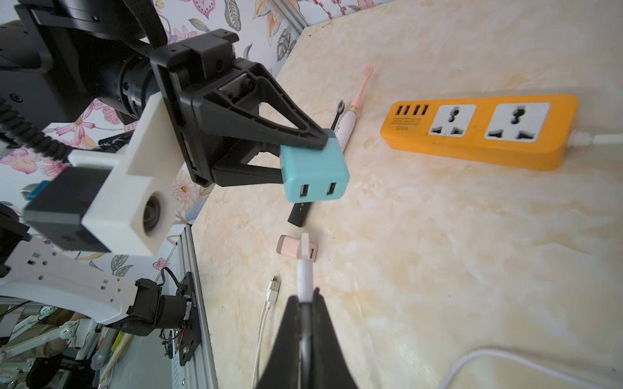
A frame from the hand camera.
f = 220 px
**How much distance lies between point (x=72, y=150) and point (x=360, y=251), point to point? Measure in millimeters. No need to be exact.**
264

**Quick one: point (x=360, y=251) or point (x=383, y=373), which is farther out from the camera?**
point (x=360, y=251)

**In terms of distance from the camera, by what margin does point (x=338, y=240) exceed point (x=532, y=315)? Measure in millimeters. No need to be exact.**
139

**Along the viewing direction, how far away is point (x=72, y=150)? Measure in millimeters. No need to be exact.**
113

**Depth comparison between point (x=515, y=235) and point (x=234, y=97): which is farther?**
point (x=515, y=235)

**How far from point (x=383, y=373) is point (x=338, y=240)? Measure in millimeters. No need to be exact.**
136

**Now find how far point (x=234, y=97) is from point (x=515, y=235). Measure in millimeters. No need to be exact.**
243

